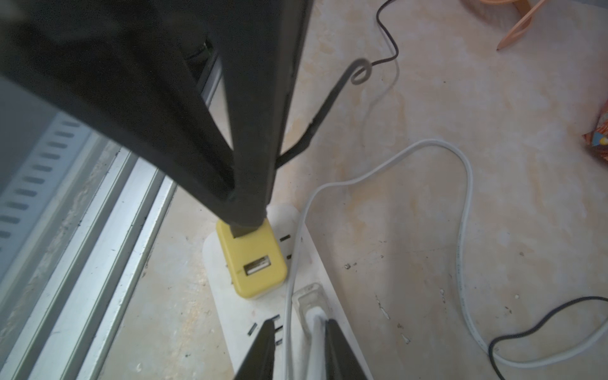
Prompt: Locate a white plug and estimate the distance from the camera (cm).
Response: (x=310, y=296), 15.4 cm

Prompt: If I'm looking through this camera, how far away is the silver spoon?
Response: No silver spoon in view, so I can't say.

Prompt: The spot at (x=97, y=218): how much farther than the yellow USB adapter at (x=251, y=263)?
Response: 6.8 cm

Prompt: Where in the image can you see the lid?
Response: I can't spot any lid.

